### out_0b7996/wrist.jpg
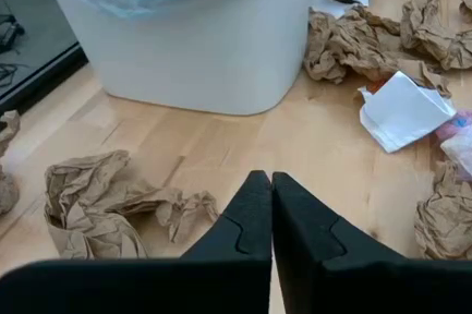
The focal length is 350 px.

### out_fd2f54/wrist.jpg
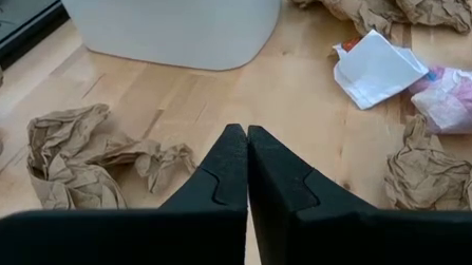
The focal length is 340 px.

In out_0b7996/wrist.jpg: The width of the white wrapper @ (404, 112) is 5 centimetres.
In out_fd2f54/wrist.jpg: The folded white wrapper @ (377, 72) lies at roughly 24 centimetres from the camera.
